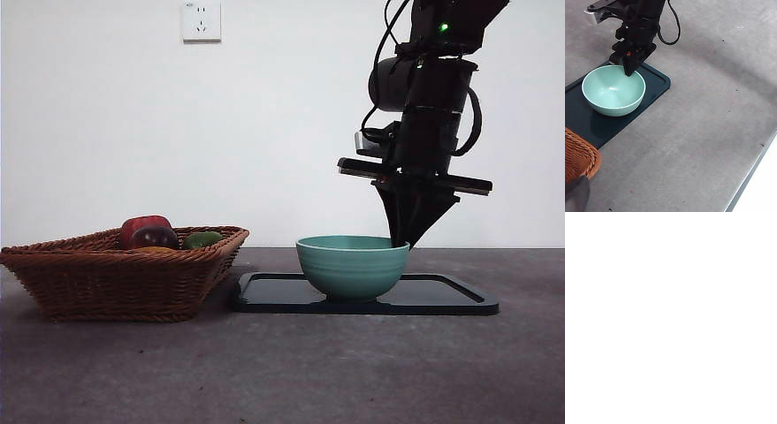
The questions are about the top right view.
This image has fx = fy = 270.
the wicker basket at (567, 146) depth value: 46.2 cm
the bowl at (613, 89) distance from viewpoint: 60.0 cm
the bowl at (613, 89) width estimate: 12.6 cm
